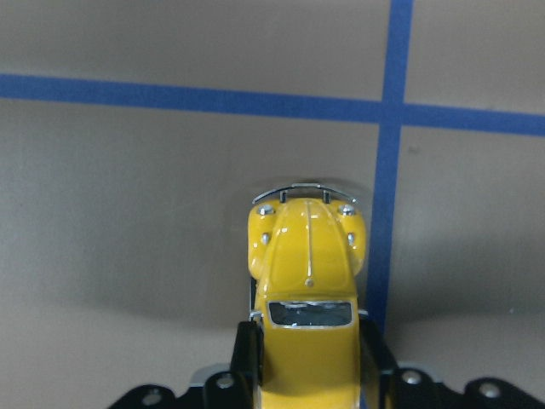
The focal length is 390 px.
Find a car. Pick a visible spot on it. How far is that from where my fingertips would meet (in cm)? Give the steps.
Where the fingertips would meet: at (305, 347), depth ≈ 16.0 cm
Car: at (307, 238), depth ≈ 14.2 cm
Forward = object depth - fingertip depth = 14.2 - 16.0 = -1.8 cm
Right of the fingertips ≈ -0.1 cm
Down from the fingertips ≈ -4.6 cm
Distance = √(forward² + right² + down²) = √((-1.8)² + (-0.1)² + (-4.6)²) = 4.9 cm
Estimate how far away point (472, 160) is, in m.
0.18
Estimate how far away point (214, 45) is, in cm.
16.7
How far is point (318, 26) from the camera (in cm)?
17.0
